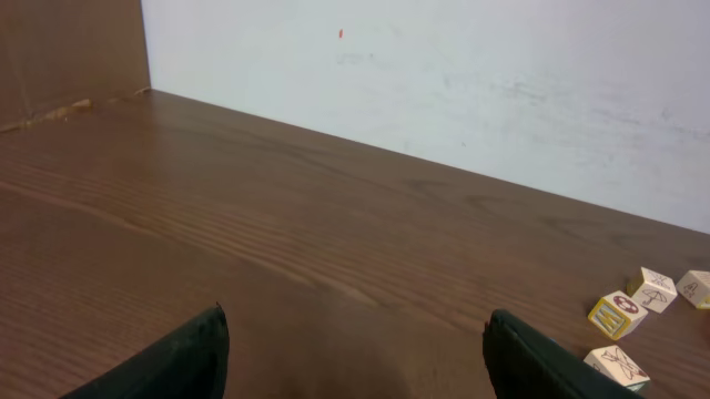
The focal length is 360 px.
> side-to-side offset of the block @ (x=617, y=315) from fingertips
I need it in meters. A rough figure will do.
Right 0.24m
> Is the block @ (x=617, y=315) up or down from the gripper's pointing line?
Down
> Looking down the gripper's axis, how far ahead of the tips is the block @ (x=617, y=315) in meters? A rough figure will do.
0.18m
